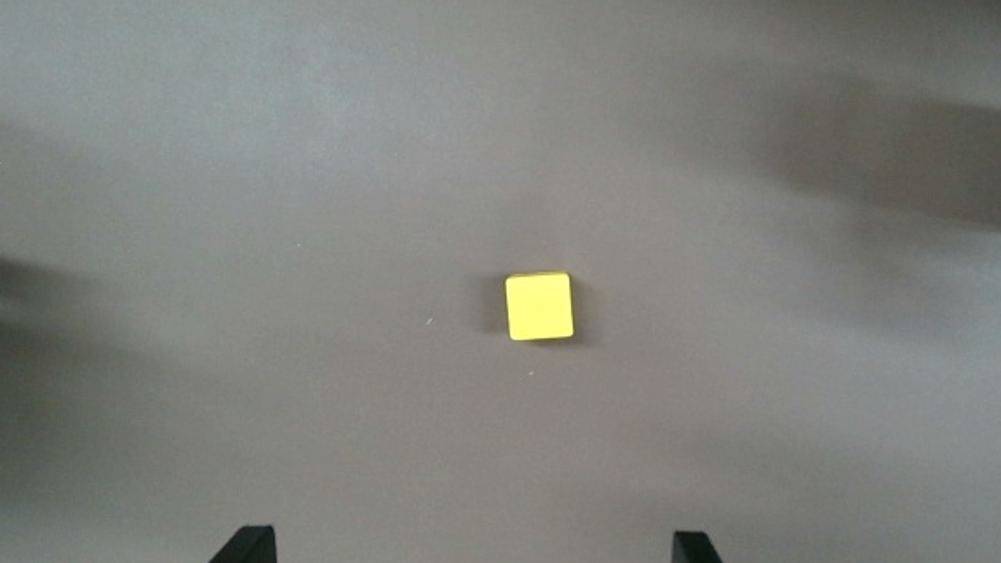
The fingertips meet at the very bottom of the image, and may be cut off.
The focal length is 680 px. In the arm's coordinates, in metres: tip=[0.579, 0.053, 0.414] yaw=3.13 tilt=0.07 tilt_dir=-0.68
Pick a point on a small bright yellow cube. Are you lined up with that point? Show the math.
Small bright yellow cube: at (538, 298)
Spot straight below the gripper: (535, 337)
Error right in the picture: about 0.004 m
Error up in the picture: about 0.036 m
Picture right, in the arm's axes = (cos(yaw), sin(yaw)) = (cos(3.13), sin(3.13)) = (-1.000, 0.012)
Picture up, in the arm's axes = (-sin(yaw), cos(yaw)) = (-0.012, -1.000)
Move = error right * picture right + error up * picture up = 0.004 * (-1.000, 0.012) + 0.036 * (-0.012, -1.000) = (-0.004, -0.036) m
Target = tip + move = (0.579, 0.053) + (-0.004, -0.036) = (0.575, 0.017) m
Distance to move = sqrt((-0.004)^2 + (-0.036)^2) = 0.036 m
Lined up (within 0.02 m)? 0.036 >= 0.02, so no
